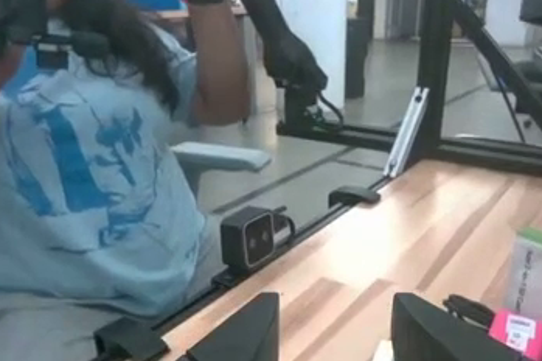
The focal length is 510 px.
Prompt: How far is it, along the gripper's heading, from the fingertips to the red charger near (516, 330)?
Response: About 7.0 in

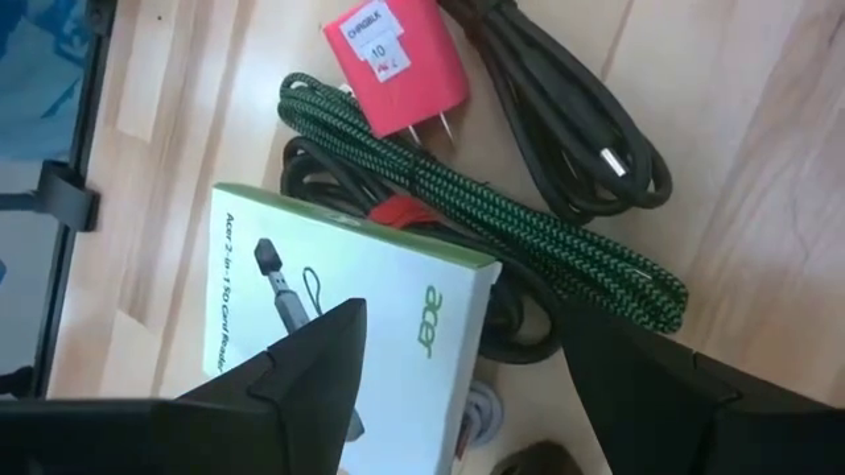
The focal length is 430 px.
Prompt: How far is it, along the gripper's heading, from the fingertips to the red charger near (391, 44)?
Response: About 1.8 in

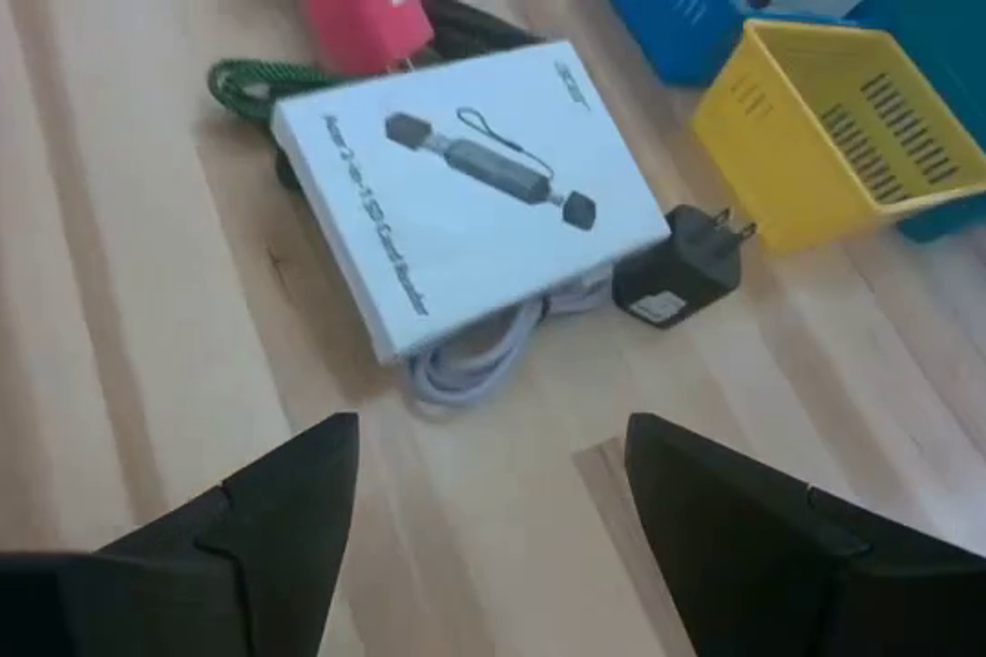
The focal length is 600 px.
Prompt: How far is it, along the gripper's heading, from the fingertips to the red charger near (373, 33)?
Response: About 5.7 in

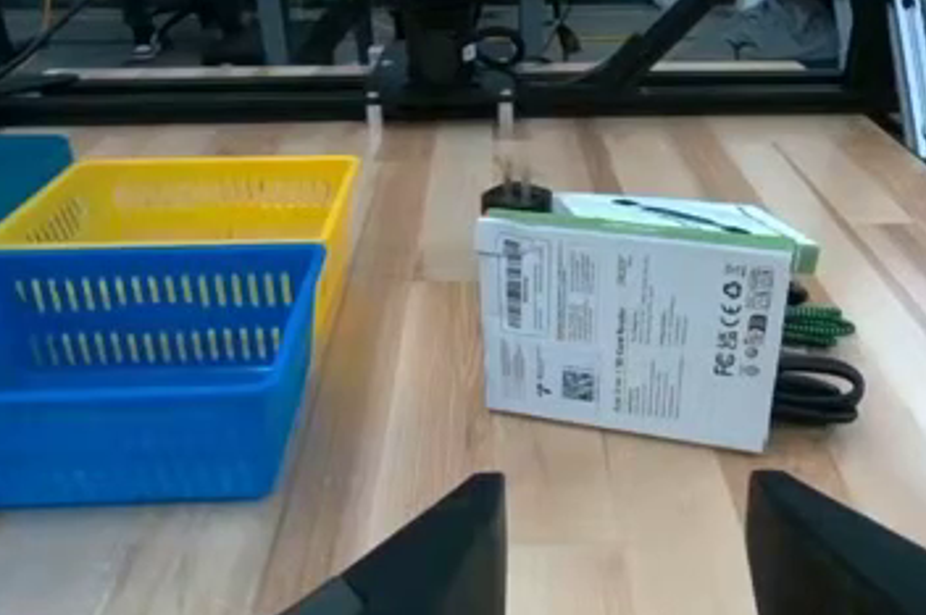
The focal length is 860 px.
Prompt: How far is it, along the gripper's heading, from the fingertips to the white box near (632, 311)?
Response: About 8.5 in

